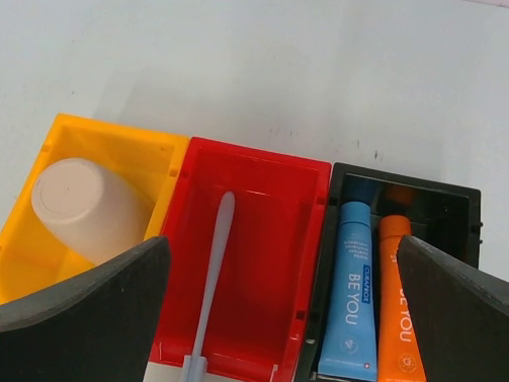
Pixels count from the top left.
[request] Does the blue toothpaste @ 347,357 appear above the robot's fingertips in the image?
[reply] no
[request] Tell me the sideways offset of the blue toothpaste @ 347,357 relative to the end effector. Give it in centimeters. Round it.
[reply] right by 5 centimeters
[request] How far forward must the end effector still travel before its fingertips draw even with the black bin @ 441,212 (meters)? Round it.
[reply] around 0.13 meters
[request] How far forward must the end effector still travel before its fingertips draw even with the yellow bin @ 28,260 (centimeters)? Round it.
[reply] around 8 centimeters
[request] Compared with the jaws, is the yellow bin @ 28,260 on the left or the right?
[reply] left
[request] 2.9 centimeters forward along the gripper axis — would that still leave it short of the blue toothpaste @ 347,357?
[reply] no
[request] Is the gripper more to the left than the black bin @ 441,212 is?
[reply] yes
